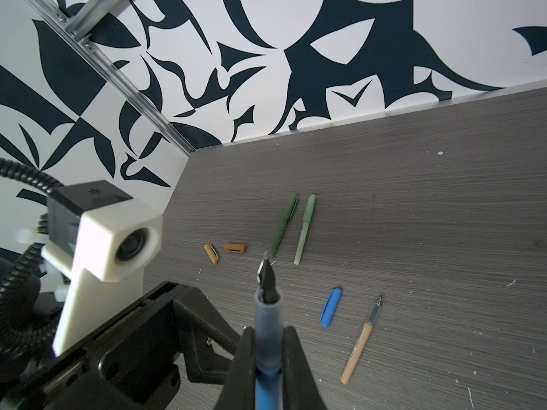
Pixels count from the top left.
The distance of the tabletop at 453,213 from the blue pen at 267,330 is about 0.39 m.
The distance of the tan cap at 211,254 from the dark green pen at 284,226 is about 0.19 m.
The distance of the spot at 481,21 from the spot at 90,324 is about 0.59 m.
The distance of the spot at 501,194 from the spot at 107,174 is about 0.86 m.
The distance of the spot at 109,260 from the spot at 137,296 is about 0.06 m.
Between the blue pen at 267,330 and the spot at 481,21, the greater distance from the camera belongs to the spot at 481,21.
